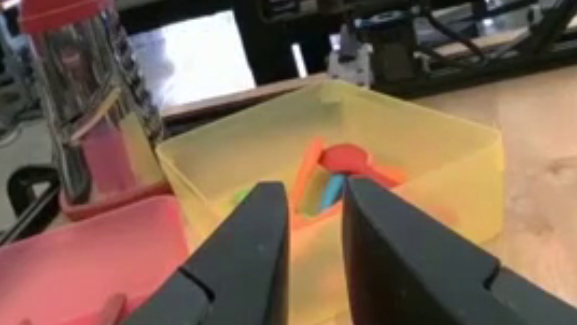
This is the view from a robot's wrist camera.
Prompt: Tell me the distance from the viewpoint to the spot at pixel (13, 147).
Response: approximately 413.4 centimetres

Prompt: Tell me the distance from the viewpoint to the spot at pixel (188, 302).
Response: approximately 6.9 centimetres

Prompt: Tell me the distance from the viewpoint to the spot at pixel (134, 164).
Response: approximately 65.3 centimetres

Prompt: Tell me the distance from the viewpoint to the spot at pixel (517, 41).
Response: approximately 73.0 centimetres

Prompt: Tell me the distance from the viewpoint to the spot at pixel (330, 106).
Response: approximately 67.9 centimetres

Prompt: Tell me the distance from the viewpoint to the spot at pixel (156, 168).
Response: approximately 66.6 centimetres

